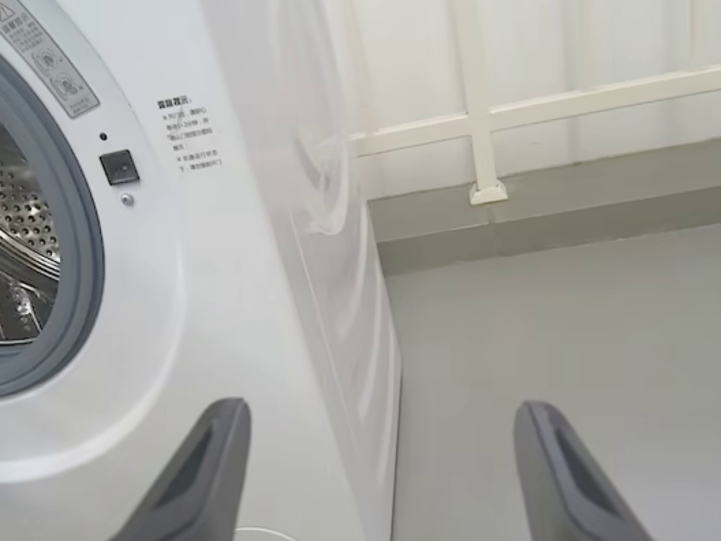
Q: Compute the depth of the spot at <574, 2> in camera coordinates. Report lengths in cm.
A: 130.2cm
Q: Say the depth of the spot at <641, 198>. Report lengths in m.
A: 1.236m
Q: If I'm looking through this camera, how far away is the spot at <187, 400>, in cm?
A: 52.6cm
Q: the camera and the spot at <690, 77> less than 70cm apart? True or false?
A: false
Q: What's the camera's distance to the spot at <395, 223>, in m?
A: 1.384m
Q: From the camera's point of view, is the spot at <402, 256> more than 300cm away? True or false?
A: false
